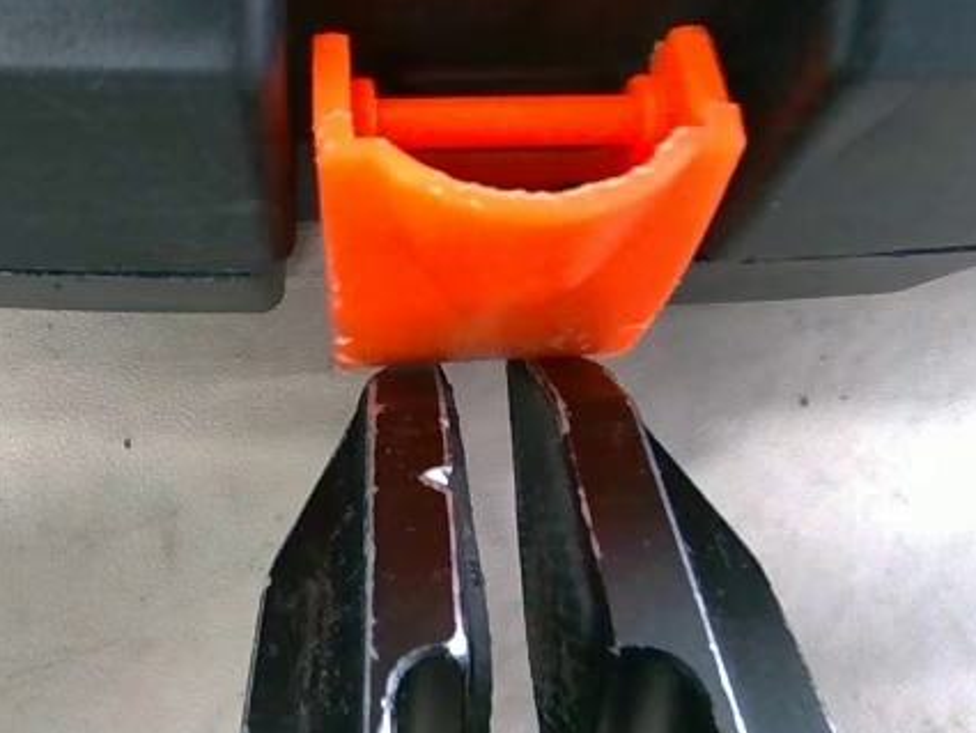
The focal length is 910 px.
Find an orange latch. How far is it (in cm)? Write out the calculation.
Location: (524, 242)
Endpoints: (317, 200), (723, 192)
Size in the image = √((723 - 317)² + (200 - 192)²) = 406 px
Actual size ≈ 2.8 cm
Depth = focal length × actual size / size in the image = 910 × 2.8 / 406 = 6.3 cm
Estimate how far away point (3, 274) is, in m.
0.078
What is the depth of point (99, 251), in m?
0.075
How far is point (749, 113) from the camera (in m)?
0.066
